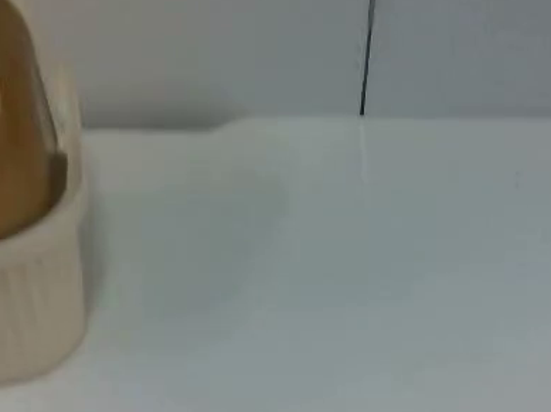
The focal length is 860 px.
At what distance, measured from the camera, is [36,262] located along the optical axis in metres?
0.512

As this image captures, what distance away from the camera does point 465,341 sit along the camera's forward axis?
61.4 cm

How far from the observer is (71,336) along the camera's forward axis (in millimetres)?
587

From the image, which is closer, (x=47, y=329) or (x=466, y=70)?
(x=47, y=329)

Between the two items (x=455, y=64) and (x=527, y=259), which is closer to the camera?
(x=527, y=259)

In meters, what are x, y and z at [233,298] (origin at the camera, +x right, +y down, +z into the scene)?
(-0.032, 0.070, 0.647)

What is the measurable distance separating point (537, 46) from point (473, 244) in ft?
0.713

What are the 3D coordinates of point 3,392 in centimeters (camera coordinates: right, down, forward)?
(-18.2, 12.6, 57.0)

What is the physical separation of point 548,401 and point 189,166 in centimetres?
37.6

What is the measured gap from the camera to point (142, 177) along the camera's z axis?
2.528ft

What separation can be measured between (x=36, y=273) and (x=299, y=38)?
381mm

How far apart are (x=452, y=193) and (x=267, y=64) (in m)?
0.212

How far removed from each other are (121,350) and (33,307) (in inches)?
3.44

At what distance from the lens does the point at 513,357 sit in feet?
1.975

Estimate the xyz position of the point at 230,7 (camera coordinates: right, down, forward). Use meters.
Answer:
(-0.041, -0.176, 0.783)

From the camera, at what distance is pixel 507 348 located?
60.9 cm

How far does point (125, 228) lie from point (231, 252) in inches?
3.71

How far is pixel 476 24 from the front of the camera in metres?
0.791

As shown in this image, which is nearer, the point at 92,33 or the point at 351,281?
the point at 351,281

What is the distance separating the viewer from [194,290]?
65.4 centimetres

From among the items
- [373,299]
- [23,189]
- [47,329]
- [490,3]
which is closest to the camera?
[23,189]

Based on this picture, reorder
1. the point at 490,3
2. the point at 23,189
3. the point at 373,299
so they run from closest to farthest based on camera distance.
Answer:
the point at 23,189 < the point at 373,299 < the point at 490,3

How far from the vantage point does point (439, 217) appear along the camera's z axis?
0.730 meters
